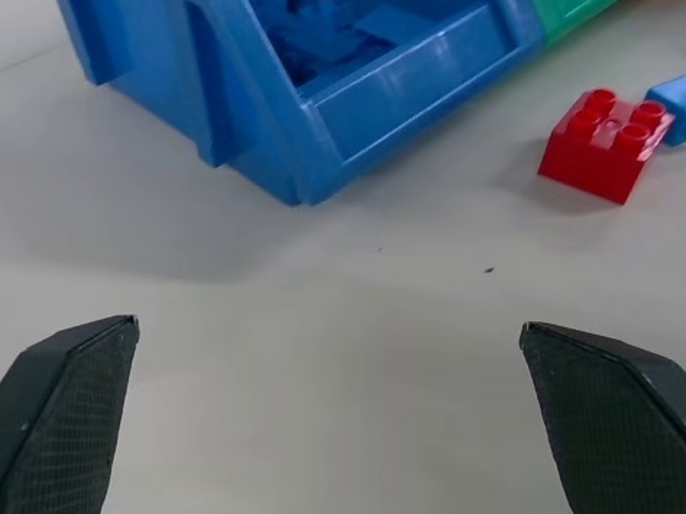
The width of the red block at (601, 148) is 1.3 in.
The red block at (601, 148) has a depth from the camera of 7.7 in.
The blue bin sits 9.8 in from the camera.
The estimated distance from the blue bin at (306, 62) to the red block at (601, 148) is 4.9 in.
